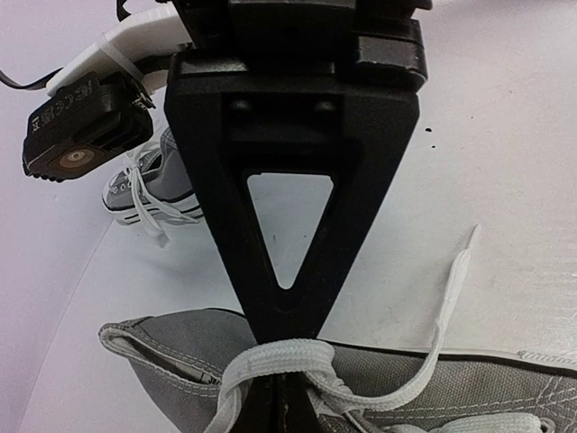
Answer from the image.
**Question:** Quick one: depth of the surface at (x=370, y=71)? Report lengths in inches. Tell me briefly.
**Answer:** Roughly 2.5 inches.

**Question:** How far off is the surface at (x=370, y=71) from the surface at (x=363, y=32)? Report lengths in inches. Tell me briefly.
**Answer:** Just about 0.4 inches.

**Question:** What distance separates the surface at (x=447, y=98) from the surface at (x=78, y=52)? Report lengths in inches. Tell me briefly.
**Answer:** Roughly 21.0 inches.

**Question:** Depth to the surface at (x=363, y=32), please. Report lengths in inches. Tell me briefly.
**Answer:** 2.4 inches or so.

